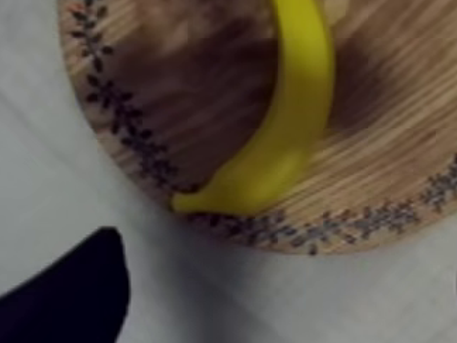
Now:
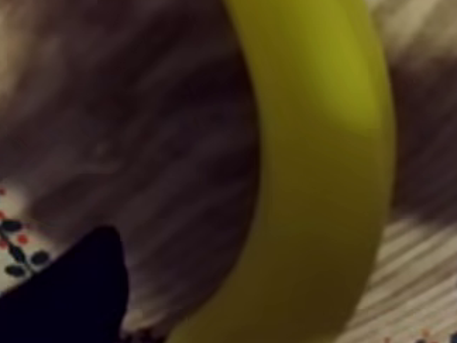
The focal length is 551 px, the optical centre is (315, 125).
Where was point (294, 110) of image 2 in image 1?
[295, 48]
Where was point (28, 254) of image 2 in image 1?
[139, 131]
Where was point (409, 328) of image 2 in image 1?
[340, 202]
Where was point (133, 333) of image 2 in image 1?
[186, 190]
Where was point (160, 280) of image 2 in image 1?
[209, 155]
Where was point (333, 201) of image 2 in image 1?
[307, 87]
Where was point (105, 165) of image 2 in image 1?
[196, 87]
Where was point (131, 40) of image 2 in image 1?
[223, 27]
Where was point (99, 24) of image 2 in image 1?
[209, 18]
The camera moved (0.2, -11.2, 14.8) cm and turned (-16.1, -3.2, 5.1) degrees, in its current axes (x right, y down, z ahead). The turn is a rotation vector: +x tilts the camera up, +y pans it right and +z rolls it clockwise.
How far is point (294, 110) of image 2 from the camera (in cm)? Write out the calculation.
In image 1: (295, 48)
Lens distortion: small
With the camera's turn undone = (295, 48) rotated by (16.1, 3.2, -5.1) degrees = (311, -120)
Parallax in y = -120 − 110 = -230 px
Pixels from centre = -120 − 125 = -245 px
Depth = (focal length × move down − pixels from centre × move ahead) / parallax = (551 × (-11.2) − (-245) × 14.8) / (-230) = (-6171.2 − (-3626)) / (-230) = -2545.2 / (-230) = 11.1 cm
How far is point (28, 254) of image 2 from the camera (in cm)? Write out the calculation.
In image 1: (139, 131)
Lens distortion: too large to triangulate
Depth ≈ 15.0 cm
